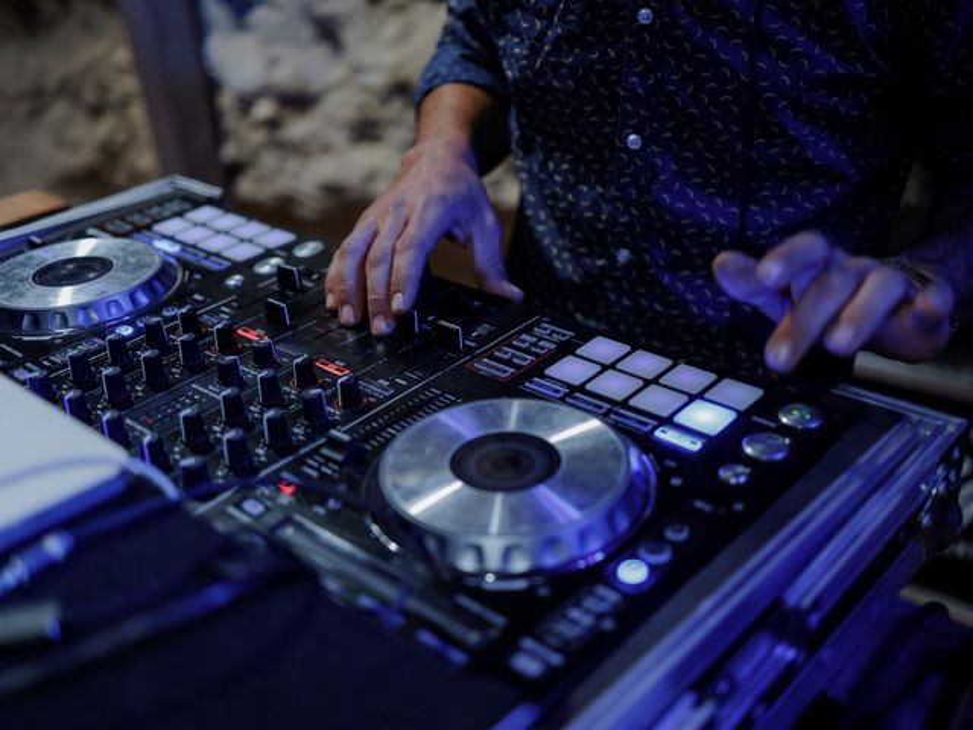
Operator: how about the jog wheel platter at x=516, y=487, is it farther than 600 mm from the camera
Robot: yes
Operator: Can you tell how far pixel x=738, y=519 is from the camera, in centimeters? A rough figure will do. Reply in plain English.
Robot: In this image, the depth of pixel x=738, y=519 is roughly 79 cm.
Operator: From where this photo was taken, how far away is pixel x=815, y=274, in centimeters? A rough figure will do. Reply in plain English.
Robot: The camera sees pixel x=815, y=274 at a depth of 88 cm.
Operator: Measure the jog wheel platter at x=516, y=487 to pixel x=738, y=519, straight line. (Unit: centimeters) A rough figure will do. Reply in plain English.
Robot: A string stretched from the jog wheel platter at x=516, y=487 to pixel x=738, y=519 would measure 13 cm.
